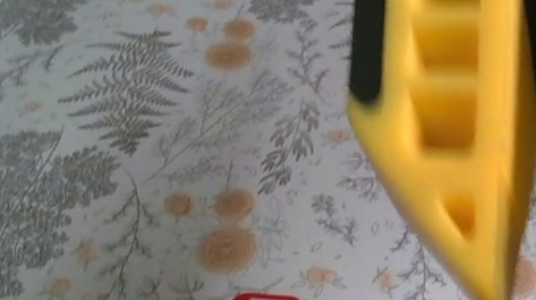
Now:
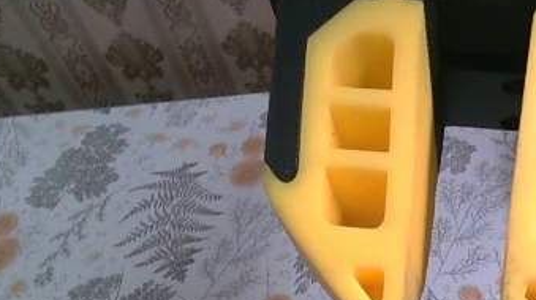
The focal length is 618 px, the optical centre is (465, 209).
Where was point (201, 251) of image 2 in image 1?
[159, 127]
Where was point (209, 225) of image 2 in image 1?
[173, 100]
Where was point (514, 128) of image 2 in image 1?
moved
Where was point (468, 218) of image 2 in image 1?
hidden
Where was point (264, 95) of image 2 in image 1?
out of view
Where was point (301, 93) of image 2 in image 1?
moved
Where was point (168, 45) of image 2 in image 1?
out of view
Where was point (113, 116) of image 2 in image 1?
out of view
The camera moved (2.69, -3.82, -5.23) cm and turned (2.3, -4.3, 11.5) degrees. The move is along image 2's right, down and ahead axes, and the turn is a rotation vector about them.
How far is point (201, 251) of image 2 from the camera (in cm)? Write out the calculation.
Same point in image 1: (159, 127)
Lens distortion: small
Without the rotation = (159, 127) rotated by (-2.3, 4.3, -11.5) degrees = (208, 210)
Shift in y = 210 - 251 = -41 px
Pixels from centre = 210 - 209 = 1 px
Depth = (focal length × move down - pixels from centre × move ahead) / shift = (618 × (-3.82) - 1 × (-5.23)) / (-41) = (-2360.76 - (-5.23)) / (-41) = -2355.53 / (-41) = 57.5 cm
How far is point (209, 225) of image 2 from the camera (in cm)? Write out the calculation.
Same point in image 1: (173, 100)
Lens distortion: small
Without the rotation = (173, 100) rotated by (-2.3, 4.3, -11.5) degrees = (216, 182)
Shift in y = 182 - 225 = -43 px
Pixels from centre = 182 - 209 = -27 px
Depth = (focal length × move down - pixels from centre × move ahead) / shift = (618 × (-3.82) - (-27) × (-5.23)) / (-43) = (-2360.76 - 141.21) / (-43) = -2501.97 / (-43) = 58.2 cm
